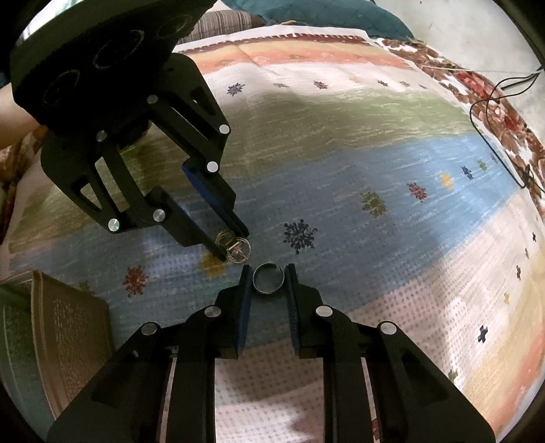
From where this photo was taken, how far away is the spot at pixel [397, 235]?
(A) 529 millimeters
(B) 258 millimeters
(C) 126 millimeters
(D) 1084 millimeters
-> C
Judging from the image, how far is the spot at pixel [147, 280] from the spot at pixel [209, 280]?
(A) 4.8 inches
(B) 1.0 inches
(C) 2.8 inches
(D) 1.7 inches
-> D
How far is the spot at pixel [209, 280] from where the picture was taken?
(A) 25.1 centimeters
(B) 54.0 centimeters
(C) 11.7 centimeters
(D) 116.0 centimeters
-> C
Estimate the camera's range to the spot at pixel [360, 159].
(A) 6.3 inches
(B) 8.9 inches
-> A
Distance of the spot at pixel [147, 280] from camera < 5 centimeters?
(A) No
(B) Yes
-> A
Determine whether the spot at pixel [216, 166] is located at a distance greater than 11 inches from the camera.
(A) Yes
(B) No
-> B
